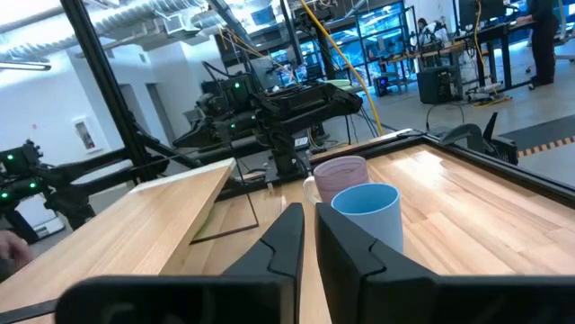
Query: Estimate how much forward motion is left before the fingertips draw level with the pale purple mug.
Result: about 30.5 centimetres
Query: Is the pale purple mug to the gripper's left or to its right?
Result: right
